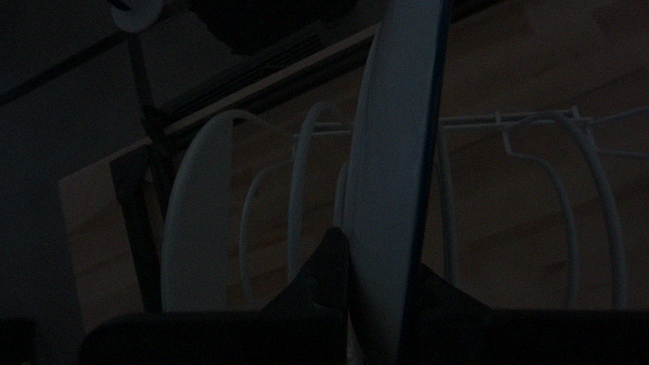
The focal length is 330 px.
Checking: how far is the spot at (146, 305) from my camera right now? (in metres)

0.385 meters from the camera.

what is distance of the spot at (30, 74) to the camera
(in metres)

Roughly 1.649 meters.

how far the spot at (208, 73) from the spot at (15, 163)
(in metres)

Roughly 1.103 meters.

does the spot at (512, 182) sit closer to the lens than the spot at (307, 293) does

No.

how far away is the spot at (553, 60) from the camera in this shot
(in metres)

Estimated at 0.336 meters.

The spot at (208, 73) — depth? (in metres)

1.386 meters or so.

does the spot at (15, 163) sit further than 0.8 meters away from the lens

Yes.

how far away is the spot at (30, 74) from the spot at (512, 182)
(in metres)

roughly 2.219 meters

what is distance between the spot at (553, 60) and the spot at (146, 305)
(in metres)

About 0.524 meters, straight-line.

